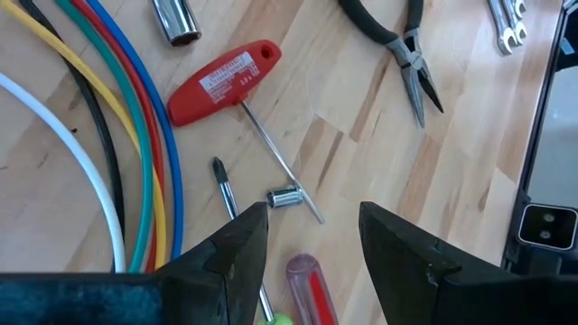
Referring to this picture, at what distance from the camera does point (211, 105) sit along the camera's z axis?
0.160 m

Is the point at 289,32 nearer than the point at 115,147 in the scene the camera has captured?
No

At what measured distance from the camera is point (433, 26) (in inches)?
10.65

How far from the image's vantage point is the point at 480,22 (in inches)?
12.09

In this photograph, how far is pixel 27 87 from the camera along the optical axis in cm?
13.4

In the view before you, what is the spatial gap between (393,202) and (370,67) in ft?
0.365

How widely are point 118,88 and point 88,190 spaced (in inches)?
2.13

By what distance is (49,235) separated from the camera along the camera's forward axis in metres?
0.136

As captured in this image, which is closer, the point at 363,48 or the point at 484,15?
the point at 363,48

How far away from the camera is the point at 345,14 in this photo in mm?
222

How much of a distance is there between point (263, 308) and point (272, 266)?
25mm

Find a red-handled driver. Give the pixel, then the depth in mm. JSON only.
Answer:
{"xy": [221, 80], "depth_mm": 161}

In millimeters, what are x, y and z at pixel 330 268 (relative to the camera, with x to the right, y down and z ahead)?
(29, 75, 211)

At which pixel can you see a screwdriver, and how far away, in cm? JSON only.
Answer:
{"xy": [311, 288], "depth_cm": 17.8}

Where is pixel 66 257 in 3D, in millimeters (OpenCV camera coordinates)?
(-108, 45, 139)

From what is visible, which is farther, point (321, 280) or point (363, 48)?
point (363, 48)

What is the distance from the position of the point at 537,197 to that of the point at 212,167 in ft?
1.280

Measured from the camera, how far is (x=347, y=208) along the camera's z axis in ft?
0.717

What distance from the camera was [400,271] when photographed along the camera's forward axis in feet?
0.246
